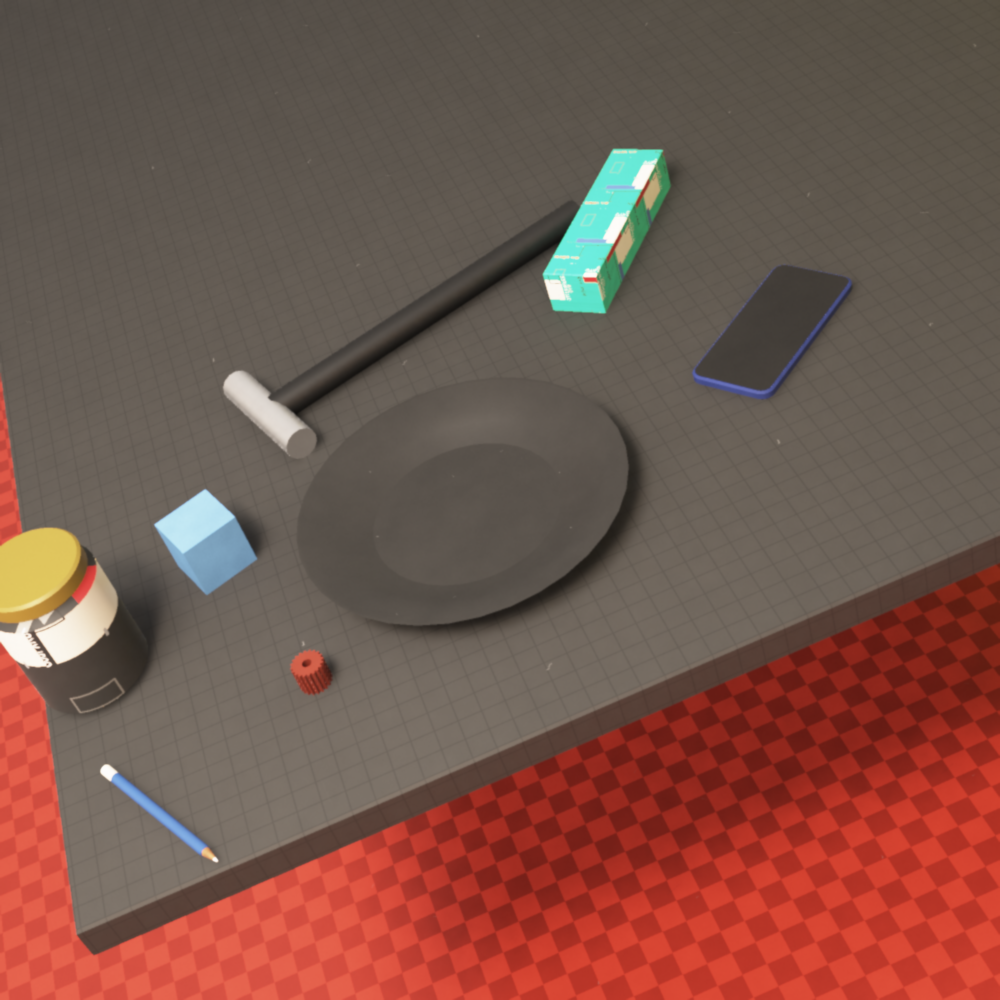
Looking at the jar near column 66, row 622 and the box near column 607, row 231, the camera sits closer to the jar.
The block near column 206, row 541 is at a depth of one hundred sixteen centimetres.
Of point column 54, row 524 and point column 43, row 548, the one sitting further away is point column 54, row 524.
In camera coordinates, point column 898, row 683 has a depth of one hundred eighty-three centimetres.
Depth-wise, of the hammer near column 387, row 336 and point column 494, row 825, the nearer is the hammer near column 387, row 336.
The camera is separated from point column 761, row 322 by one hundred twenty-three centimetres.
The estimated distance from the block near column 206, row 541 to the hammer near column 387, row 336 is twenty-six centimetres.
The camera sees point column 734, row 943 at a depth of one hundred sixty-six centimetres.
